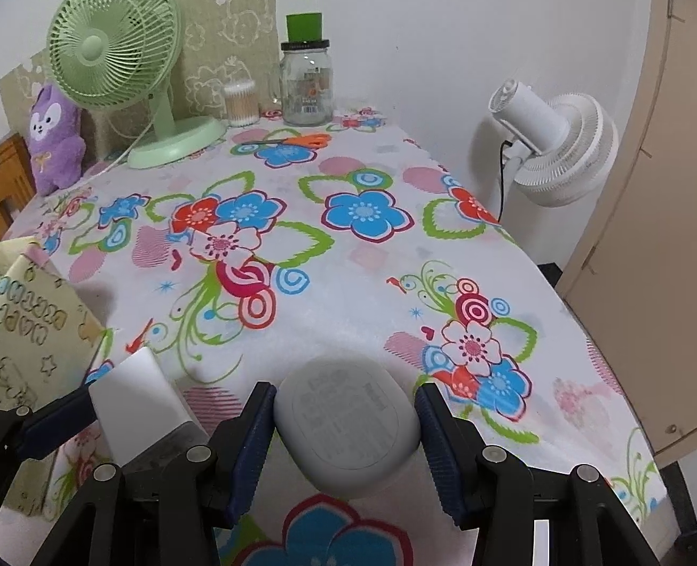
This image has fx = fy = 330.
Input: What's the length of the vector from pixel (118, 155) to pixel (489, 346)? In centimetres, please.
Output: 65.1 centimetres
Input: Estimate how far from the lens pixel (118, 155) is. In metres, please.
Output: 0.470 metres
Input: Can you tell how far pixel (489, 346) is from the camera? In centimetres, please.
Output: 19.6 centimetres
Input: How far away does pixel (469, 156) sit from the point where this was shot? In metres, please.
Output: 0.741 metres
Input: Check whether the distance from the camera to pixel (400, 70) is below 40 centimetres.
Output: no
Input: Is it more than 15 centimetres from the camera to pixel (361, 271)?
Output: yes
